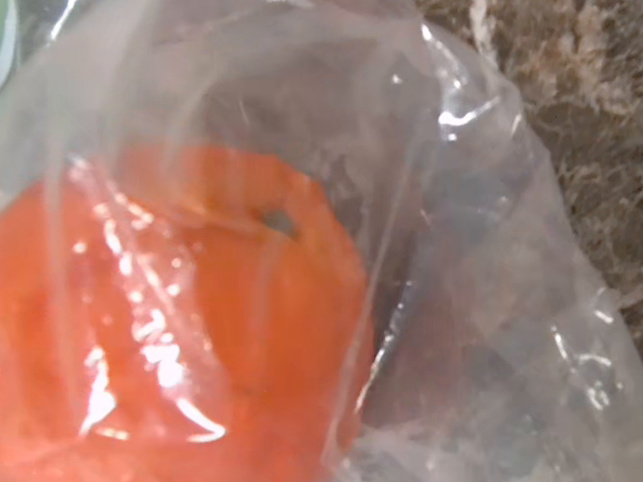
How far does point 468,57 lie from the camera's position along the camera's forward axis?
14.0cm

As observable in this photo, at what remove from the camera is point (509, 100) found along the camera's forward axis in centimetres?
13.5

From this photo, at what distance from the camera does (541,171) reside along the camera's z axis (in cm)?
12.9

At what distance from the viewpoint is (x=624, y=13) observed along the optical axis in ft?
0.399

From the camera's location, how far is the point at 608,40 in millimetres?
123
